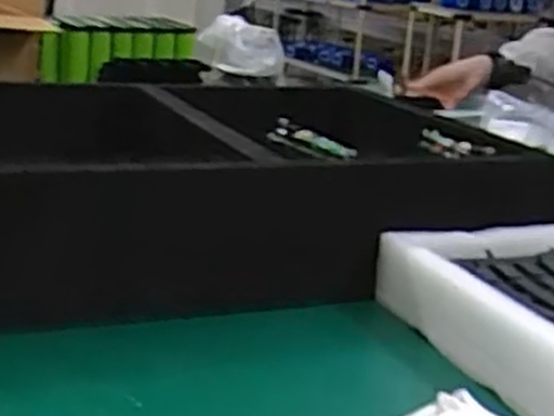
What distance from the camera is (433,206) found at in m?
0.69

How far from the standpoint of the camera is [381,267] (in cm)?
66.3

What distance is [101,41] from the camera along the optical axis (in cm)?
118.4

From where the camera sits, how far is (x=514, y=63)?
1.49 metres

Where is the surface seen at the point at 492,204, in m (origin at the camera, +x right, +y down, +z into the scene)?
(0.178, -0.004, 0.707)

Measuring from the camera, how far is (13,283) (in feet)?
2.98

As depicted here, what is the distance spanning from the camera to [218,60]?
1293 millimetres

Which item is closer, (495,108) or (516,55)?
(495,108)

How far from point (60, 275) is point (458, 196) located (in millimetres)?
446

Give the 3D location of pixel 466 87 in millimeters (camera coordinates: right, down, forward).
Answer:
(332, -213, 1482)

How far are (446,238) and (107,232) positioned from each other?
0.35 meters

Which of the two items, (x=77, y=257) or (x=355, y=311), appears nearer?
(x=355, y=311)

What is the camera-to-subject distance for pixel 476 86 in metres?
1.49

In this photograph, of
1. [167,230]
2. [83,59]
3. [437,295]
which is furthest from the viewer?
[83,59]

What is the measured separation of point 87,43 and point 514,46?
2.607ft

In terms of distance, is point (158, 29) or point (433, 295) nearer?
point (433, 295)

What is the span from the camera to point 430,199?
0.69m

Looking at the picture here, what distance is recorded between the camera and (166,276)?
0.87m

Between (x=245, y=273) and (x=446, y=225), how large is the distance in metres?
0.23

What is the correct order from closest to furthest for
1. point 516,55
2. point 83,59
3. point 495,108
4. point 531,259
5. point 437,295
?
point 437,295
point 531,259
point 495,108
point 83,59
point 516,55

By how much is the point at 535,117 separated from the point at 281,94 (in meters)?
0.29

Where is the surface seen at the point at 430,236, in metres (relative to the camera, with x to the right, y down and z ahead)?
(0.124, 0.023, 0.691)

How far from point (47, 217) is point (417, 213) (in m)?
0.39
